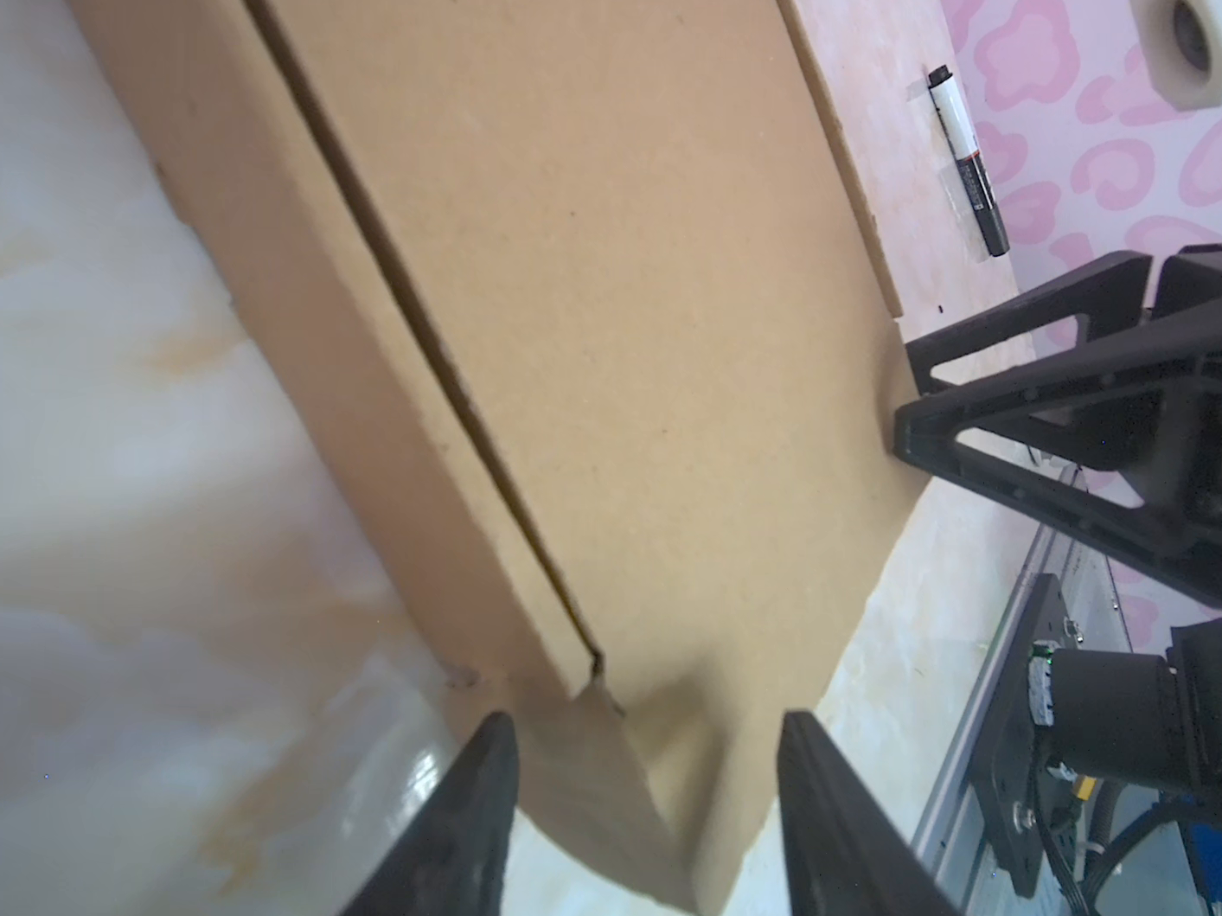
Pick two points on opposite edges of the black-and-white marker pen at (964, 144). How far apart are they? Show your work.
Real span: about 14.6 cm
Opposite edges: (937, 69), (1004, 254)
Apparent span = sqrt((1004 - 937)^2 + (254 - 69)^2) = 197 px
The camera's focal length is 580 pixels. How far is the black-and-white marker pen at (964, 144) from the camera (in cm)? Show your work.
Distance = focal length * real span / apparent span = 580 * 14.6 / 197 = 43.0 cm
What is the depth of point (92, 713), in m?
0.084
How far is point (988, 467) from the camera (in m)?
0.156
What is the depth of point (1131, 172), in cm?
51.0
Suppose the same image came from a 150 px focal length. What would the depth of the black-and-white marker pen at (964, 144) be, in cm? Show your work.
Distance = focal length * real span / apparent span = 150 * 14.6 / 197 = 11.1 cm
